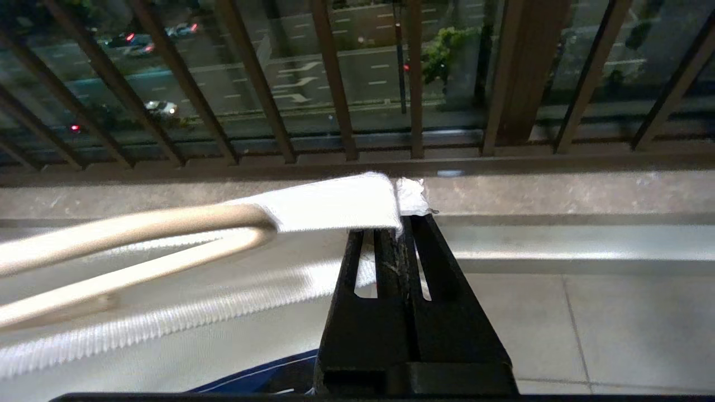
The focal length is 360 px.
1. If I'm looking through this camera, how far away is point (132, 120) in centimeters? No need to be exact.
Approximately 72 cm
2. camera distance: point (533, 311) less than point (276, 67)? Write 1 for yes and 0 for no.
0
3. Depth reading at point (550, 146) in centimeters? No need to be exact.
Approximately 66 cm
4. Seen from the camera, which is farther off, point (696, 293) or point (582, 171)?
Point (696, 293)
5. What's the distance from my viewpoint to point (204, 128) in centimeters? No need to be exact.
Approximately 72 cm
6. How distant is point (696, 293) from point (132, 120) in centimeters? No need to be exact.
Approximately 125 cm
